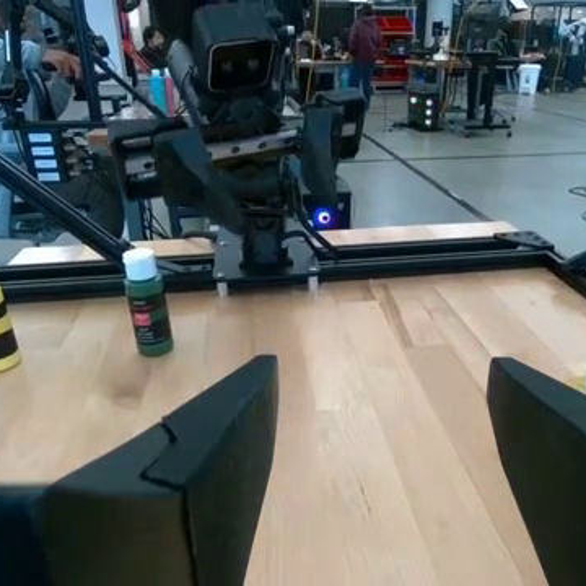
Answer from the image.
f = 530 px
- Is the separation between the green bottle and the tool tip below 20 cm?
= Nope.
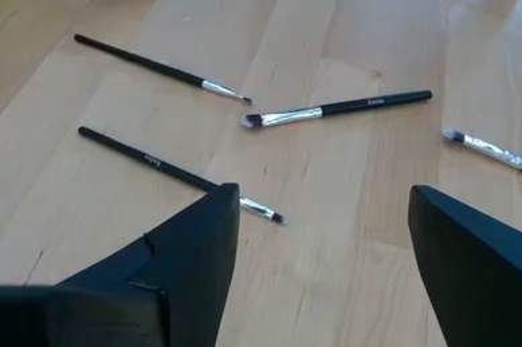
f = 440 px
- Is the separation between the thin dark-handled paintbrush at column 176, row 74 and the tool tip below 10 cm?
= Nope.
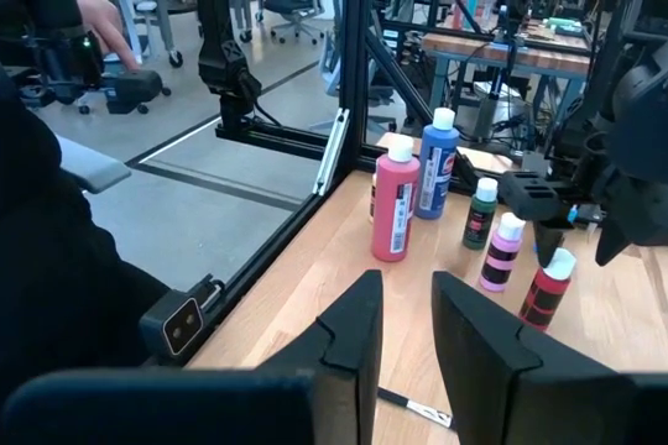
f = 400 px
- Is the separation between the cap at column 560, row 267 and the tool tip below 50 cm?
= Yep.
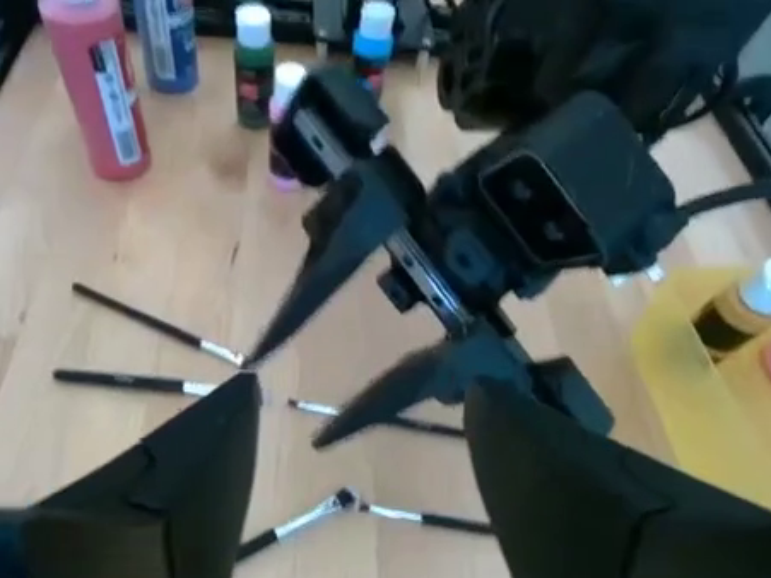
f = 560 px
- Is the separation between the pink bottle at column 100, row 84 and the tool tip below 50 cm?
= Yep.
